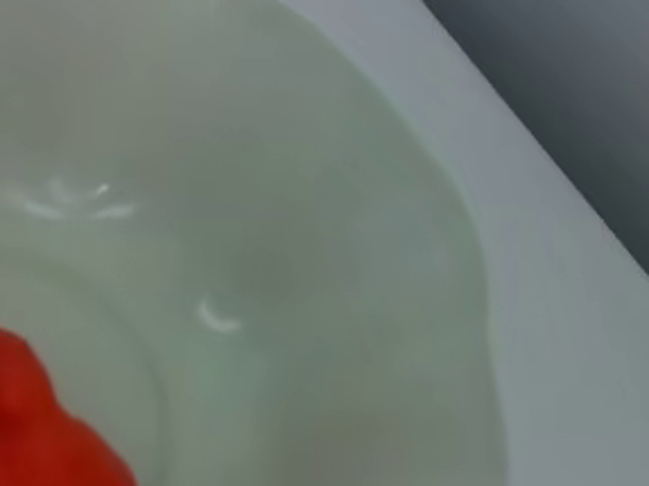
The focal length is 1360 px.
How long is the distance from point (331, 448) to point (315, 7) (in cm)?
15.8

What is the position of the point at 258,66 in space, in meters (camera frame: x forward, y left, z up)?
(0.336, 0.015, 0.042)

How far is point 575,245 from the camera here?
398 millimetres

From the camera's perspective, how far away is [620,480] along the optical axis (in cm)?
35.6

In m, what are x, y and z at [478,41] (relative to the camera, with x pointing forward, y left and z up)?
(0.467, -0.052, 0.068)

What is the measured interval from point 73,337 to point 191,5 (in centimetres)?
8.4

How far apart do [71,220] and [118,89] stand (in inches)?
1.38

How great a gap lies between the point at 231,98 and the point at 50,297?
6.4 cm

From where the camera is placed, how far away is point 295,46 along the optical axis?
13.16 inches

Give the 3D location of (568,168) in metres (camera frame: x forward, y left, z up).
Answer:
(0.456, -0.082, 0.025)

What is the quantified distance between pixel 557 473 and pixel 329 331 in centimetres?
7.6

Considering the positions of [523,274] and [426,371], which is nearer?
[426,371]

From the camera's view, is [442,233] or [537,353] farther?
[537,353]

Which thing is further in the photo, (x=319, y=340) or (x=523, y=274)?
(x=523, y=274)

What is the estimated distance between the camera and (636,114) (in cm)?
42.6

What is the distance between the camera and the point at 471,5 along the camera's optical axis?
46.3 cm

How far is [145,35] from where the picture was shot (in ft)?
1.11

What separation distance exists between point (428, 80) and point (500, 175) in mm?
38

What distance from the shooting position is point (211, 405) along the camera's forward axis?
0.33 meters

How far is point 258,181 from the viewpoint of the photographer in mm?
339

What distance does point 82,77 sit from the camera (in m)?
0.34
